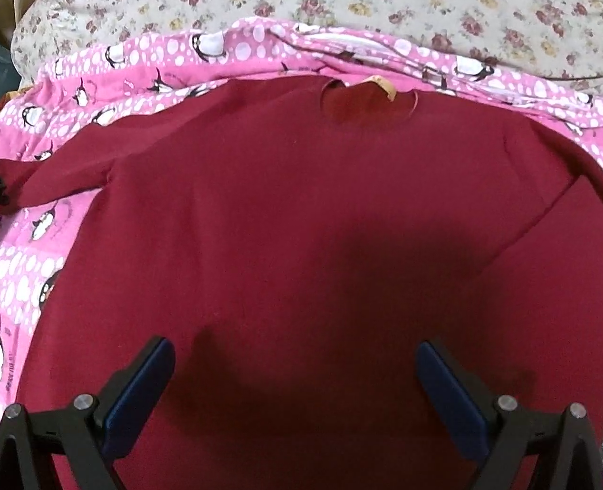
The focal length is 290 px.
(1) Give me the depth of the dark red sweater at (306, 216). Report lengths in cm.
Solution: About 16.9cm.
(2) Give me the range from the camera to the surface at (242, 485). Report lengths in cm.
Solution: About 8.8cm.
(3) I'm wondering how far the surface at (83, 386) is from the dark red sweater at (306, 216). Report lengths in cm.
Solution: About 16.8cm.
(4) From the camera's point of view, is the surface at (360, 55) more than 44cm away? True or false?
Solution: False.
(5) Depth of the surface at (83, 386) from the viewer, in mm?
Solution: About 117mm.
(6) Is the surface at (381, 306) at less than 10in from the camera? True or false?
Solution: True.
